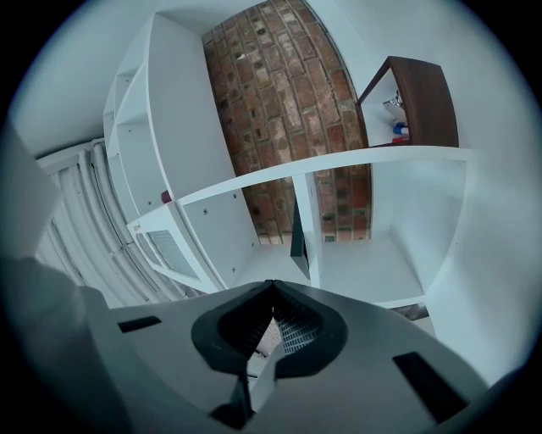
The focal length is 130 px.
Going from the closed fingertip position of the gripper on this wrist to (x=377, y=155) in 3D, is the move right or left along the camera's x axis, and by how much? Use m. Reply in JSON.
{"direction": "right", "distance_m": 0.113}

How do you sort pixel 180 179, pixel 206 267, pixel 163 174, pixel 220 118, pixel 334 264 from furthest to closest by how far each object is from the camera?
1. pixel 220 118
2. pixel 334 264
3. pixel 206 267
4. pixel 180 179
5. pixel 163 174

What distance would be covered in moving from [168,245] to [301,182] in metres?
0.414

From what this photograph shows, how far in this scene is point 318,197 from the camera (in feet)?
1.436

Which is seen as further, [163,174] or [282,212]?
[282,212]

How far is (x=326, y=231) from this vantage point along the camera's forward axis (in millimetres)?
484

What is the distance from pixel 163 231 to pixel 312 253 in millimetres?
371

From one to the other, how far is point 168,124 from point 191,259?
1.073 ft

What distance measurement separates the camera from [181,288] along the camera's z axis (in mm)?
1167

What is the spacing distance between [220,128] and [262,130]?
144mm

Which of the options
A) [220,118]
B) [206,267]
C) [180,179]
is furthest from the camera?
[220,118]

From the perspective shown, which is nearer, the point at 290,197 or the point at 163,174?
the point at 163,174

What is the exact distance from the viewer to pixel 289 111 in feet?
1.128

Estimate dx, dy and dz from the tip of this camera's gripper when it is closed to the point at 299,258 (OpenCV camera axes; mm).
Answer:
(40, -1, 47)

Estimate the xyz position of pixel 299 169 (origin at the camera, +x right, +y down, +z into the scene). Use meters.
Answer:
(0.029, -0.051, 0.134)

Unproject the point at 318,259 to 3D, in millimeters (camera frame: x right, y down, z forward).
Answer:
(68, 66, 182)

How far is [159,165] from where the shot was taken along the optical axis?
0.206 metres

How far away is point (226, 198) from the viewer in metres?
0.356

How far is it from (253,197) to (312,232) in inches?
15.43

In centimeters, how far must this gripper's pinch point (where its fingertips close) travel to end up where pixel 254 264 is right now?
32.3

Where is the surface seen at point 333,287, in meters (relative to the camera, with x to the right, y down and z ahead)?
(0.137, 0.162, 0.253)

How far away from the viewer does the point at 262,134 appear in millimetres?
401

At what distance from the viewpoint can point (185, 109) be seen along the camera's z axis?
0.238 m

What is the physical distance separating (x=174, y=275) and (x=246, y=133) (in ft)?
2.028

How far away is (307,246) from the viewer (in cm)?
17.2

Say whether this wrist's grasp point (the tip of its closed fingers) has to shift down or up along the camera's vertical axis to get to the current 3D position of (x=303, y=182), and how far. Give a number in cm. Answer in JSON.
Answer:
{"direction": "up", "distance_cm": 9.1}

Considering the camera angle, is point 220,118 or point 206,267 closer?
point 206,267
